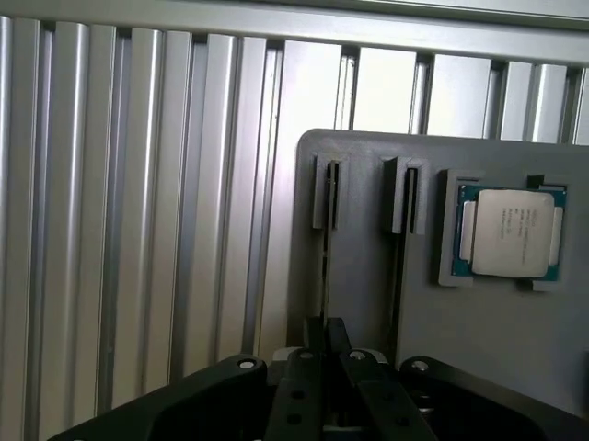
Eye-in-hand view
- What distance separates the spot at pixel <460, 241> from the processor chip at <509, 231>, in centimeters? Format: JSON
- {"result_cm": 2.4}
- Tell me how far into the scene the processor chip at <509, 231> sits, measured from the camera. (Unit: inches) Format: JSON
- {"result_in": 6.8}
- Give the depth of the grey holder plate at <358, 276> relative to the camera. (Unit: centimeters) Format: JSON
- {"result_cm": 18.9}
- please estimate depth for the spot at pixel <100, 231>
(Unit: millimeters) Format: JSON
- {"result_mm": 195}
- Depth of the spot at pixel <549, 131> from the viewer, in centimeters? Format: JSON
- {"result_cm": 19.2}
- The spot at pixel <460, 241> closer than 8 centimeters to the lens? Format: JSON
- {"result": false}
